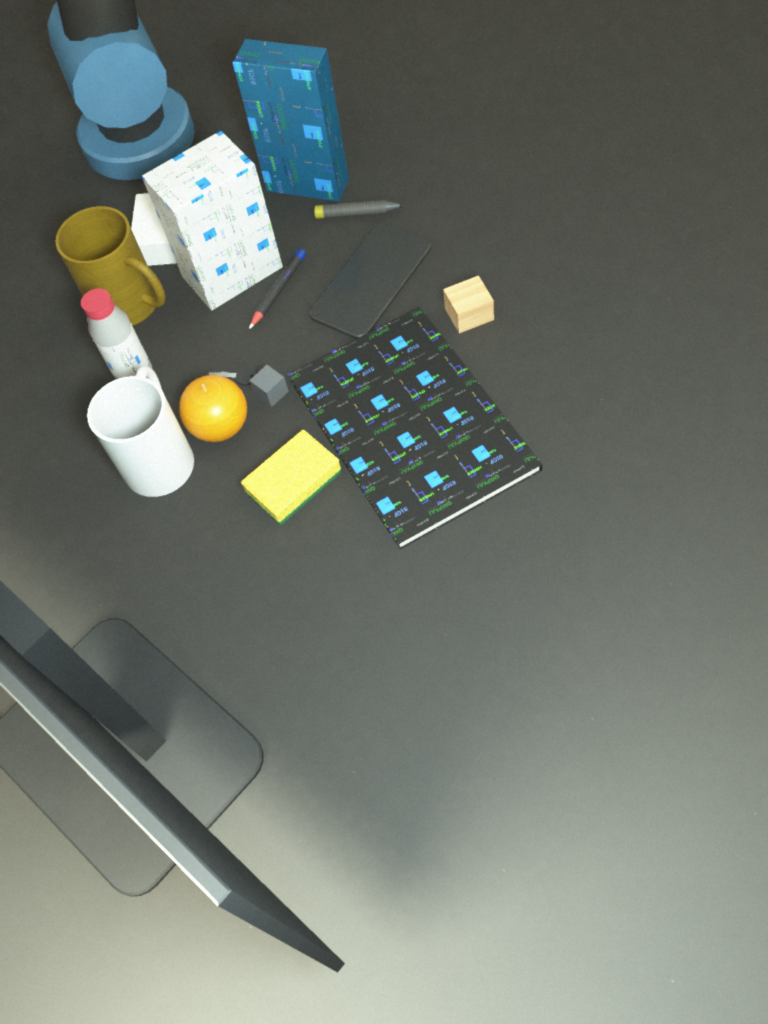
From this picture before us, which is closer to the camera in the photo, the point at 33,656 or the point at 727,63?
the point at 33,656

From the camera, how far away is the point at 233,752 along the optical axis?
90.2 centimetres

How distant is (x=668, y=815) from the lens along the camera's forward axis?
849 millimetres

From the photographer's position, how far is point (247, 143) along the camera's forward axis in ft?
4.21

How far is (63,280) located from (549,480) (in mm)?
624

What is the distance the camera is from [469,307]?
1.08 metres

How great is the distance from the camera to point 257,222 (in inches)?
43.45

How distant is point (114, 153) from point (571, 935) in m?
1.01

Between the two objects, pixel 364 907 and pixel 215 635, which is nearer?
pixel 364 907

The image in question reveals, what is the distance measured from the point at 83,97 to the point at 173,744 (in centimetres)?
73.8

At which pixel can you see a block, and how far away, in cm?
(269, 385), 106.8 cm

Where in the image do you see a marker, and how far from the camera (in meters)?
[278,286], 1.151 meters

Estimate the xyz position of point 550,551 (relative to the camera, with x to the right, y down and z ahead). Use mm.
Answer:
(159, 38, 974)

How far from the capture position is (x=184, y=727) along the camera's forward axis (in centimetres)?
91.7

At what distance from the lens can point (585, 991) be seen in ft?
2.60

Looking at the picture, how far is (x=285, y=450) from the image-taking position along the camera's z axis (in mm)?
1030

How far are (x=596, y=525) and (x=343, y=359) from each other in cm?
32.3

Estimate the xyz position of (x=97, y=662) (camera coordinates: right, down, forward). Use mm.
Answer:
(-268, 141, 956)

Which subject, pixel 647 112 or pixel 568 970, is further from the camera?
pixel 647 112
